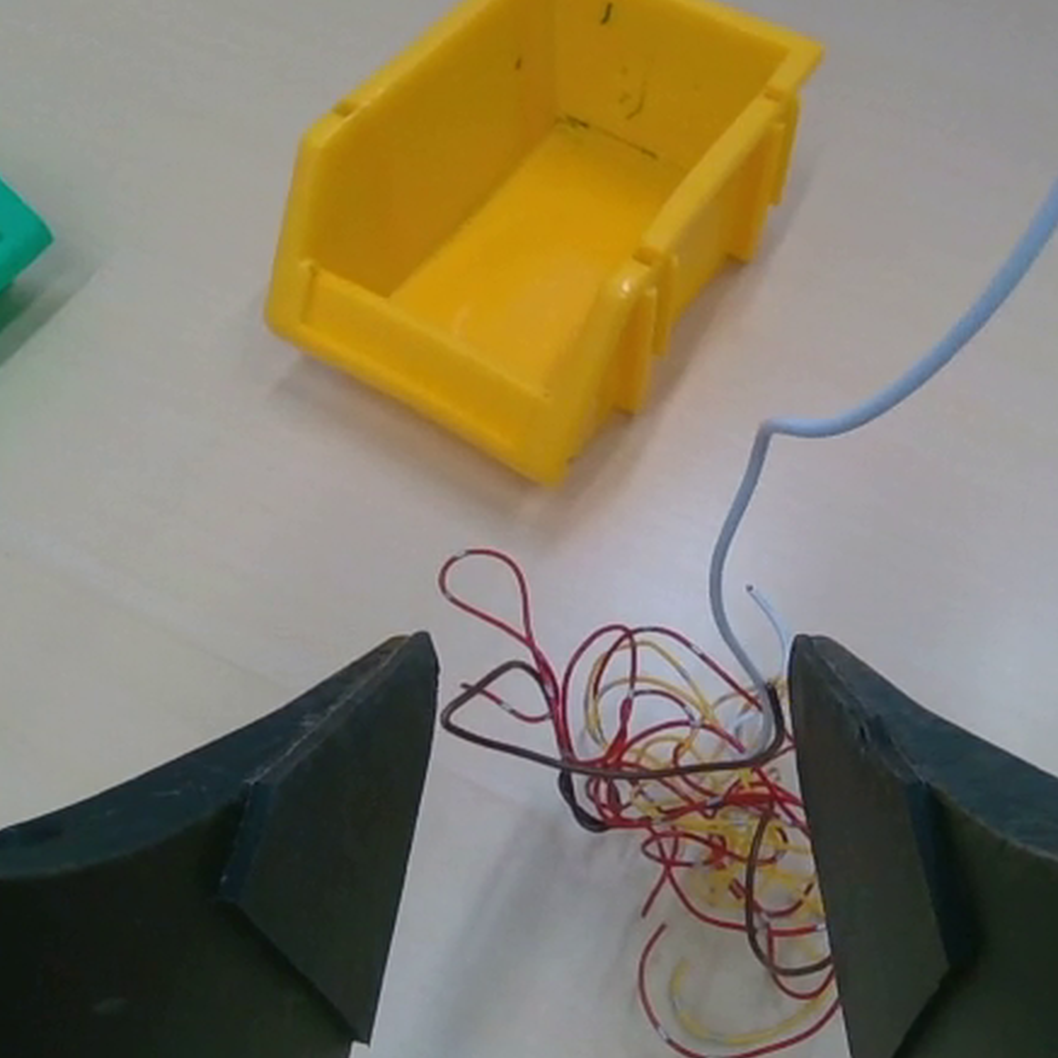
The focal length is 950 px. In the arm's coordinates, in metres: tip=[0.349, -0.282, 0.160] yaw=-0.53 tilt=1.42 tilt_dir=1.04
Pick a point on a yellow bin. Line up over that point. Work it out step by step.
Yellow bin: pixel (514, 207)
Going straight down, the gripper lands at: (609, 857)
Error right in the picture ≈ -0.044 m
Error up in the picture ≈ 0.257 m
Picture right, in the arm's axes = (cos(yaw), sin(yaw)) = (cos(-0.53), sin(-0.53)) = (0.863, -0.506)
Picture up, in the arm's axes = (-sin(yaw), cos(yaw)) = (0.506, 0.863)
Move = error right × picture right + error up × picture up = -0.044 × (0.863, -0.506) + 0.257 × (0.506, 0.863) = (0.092, 0.244) m
New position = tip + move = (0.349, -0.282) + (0.092, 0.244) = (0.441, -0.038) m
Length of the move = √(0.092² + 0.244²) = 0.261 m
Already lined up (within 0.02 m)? 0.261 ≥ 0.02, so no
